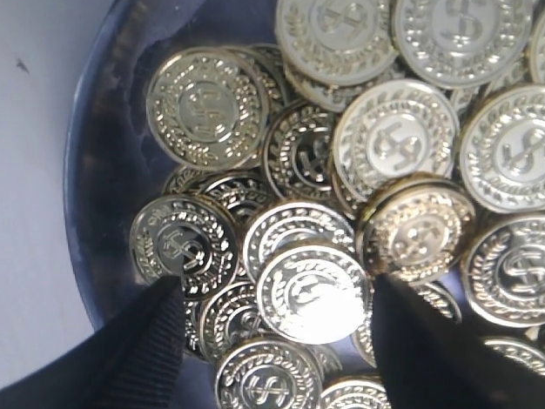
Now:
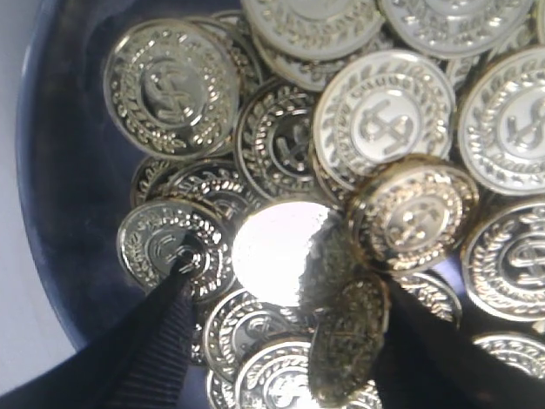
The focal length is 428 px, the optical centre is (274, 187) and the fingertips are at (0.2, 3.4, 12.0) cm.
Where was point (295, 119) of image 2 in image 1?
[316, 135]
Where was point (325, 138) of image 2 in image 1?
[343, 153]
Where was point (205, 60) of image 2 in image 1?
[238, 83]
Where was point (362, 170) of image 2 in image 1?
[374, 183]
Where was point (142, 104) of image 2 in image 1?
[180, 121]
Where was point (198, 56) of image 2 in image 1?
[232, 80]
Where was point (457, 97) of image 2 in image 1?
[460, 123]
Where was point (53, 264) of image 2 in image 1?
[87, 262]
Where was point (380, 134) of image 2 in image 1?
[391, 152]
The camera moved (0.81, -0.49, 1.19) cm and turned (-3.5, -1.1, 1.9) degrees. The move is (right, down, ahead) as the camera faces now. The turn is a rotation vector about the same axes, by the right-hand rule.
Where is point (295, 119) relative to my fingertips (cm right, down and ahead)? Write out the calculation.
Same point in image 1: (316, 135)
Lens distortion: small
Corrected for the turn = (316, 135) rotated by (3.5, 1.1, -1.9) degrees = (323, 107)
Shift in x = 323 - 295 = 28 px
Pixels from centre = 323 - 274 = 49 px
Depth = (focal length * move right - pixels from centre * move ahead) / shift = (428 * 0.81 - 49 * 1.19) / 28 = (346.68 - 58.31) / 28 = 288.37 / 28 = 10.3 cm
Right of the camera = (x - centre x) * depth / focal length = (295 - 274) * 10.3 / 428 = 0.5 cm
Down from the camera = (y - centre y) * depth / focal length = (119 - 187) * 10.3 / 428 = -1.6 cm
Offset = (right, down, depth) - fingertips = (0.5, -1.6, 10.3) - (0.2, 3.4, 12.0) = (0.3, -5.0, -1.7) cm
Between the fingers? no
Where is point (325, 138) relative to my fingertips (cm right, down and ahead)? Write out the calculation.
Same point in image 1: (343, 153)
Lens distortion: small
Corrected for the turn = (343, 153) rotated by (3.5, 1.1, -1.9) degrees = (350, 124)
Shift in x = 350 - 325 = 25 px
Pixels from centre = 350 - 274 = 76 px
Depth = (focal length * move right - pixels from centre * move ahead) / shift = (428 * 0.81 - 76 * 1.19) / 25 = (346.68 - 90.44) / 25 = 256.24 / 25 = 10.2 cm
Right of the camera = (x - centre x) * depth / focal length = (325 - 274) * 10.2 / 428 = 1.2 cm
Down from the camera = (y - centre y) * depth / focal length = (138 - 187) * 10.2 / 428 = -1.2 cm
Offset = (right, down, depth) - fingertips = (1.2, -1.2, 10.2) - (0.2, 3.4, 12.0) = (1.0, -4.6, -1.8) cm
Between the fingers? no
